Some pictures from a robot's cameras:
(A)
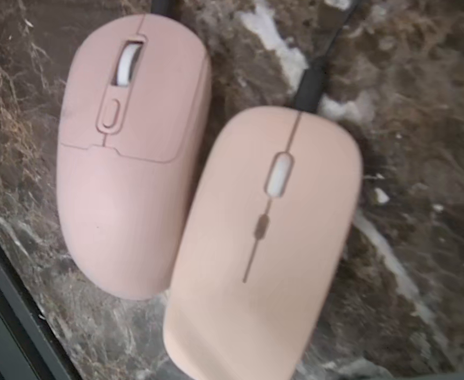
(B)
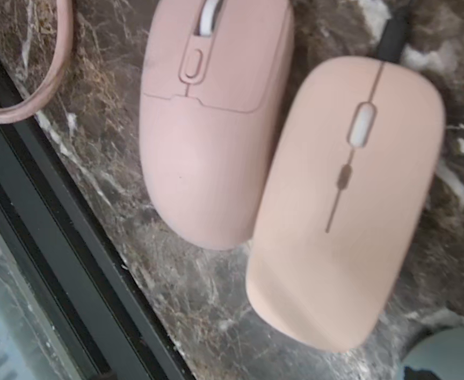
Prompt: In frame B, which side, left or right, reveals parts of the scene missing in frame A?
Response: left

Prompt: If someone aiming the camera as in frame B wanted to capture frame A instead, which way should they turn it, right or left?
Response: right

